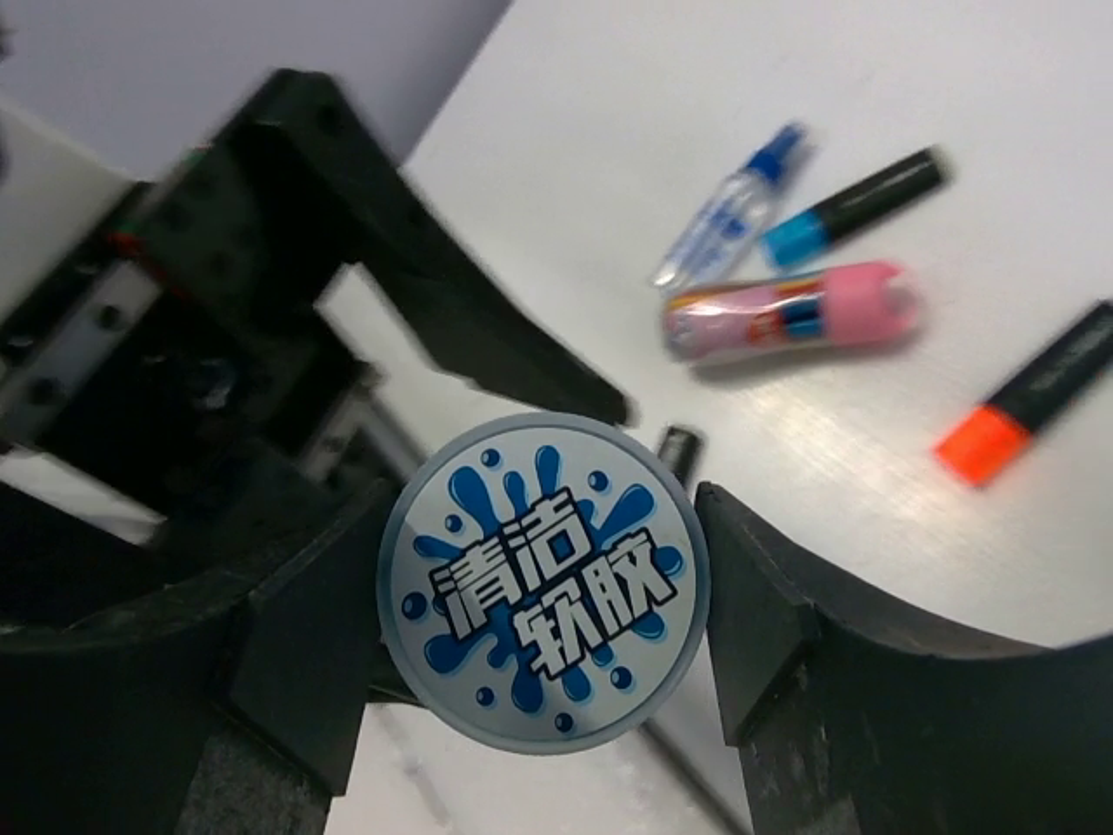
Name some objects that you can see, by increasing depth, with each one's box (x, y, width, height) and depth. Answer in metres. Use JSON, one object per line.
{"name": "black orange highlighter", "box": [934, 301, 179, 186], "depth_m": 0.319}
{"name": "pink bottle", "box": [663, 261, 255, 103], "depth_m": 0.345}
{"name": "black blue highlighter", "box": [762, 148, 186, 122], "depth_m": 0.400}
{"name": "clear bottle blue cap", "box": [744, 124, 61, 62], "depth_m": 0.417}

